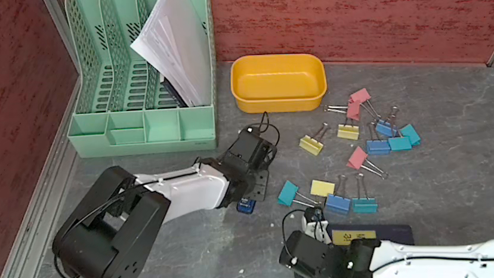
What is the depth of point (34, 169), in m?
1.04
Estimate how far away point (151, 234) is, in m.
0.51
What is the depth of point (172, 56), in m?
0.95
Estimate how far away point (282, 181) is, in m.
0.99
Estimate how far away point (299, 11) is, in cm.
112.5
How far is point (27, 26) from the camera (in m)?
1.00
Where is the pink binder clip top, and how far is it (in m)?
(362, 95), 1.138 m
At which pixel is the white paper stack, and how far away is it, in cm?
(173, 34), 95.2 cm
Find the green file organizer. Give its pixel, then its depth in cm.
(125, 104), 113.2 cm
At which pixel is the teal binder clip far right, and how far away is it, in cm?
(410, 132), 105.9 cm
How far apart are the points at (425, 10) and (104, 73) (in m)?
0.89
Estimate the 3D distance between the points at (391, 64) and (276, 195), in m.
0.55
